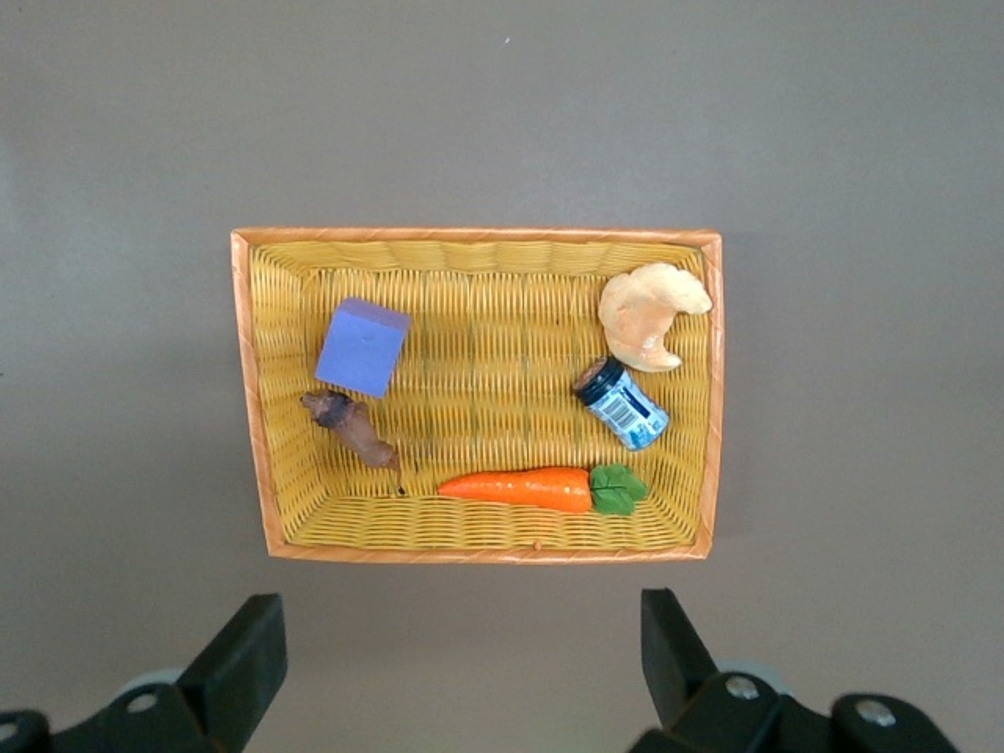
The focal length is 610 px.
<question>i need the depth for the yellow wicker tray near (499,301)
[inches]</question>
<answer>21.7 in</answer>
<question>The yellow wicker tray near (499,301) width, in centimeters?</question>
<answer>39.6 cm</answer>
